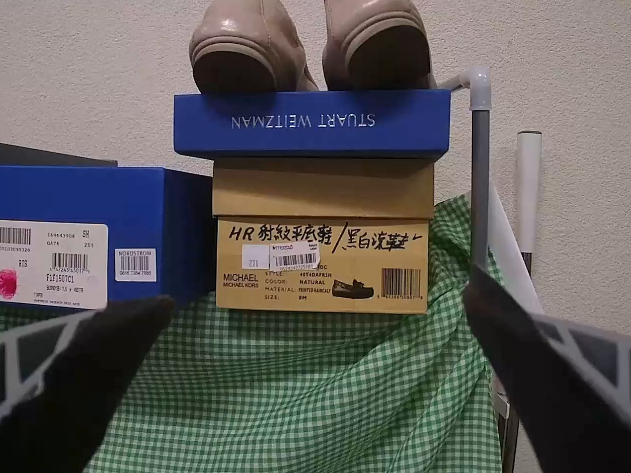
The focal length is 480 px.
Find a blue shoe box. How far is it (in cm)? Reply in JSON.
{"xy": [302, 122], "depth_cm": 28.3}
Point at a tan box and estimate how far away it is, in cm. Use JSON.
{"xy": [359, 266], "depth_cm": 31.4}
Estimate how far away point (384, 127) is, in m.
0.276
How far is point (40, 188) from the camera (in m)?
0.284
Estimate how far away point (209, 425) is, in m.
0.347
